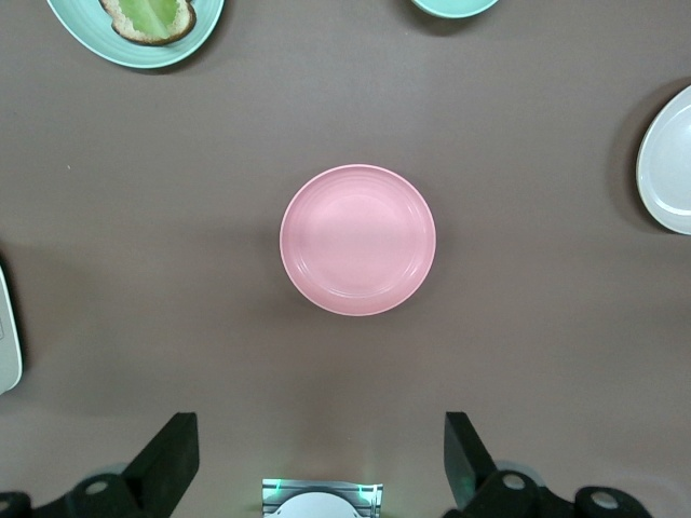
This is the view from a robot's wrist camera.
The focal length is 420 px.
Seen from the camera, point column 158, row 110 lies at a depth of fifty centimetres.
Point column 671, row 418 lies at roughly sixty-four centimetres from the camera.
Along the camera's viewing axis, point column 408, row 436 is sixty-four centimetres out.
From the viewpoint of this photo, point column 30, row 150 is fifty-one centimetres away.
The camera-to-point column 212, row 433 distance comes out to sixty-four centimetres.
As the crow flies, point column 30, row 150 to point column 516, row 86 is sixty centimetres.
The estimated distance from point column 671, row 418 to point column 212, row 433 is seventy-one centimetres.
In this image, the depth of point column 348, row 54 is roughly forty-nine centimetres.
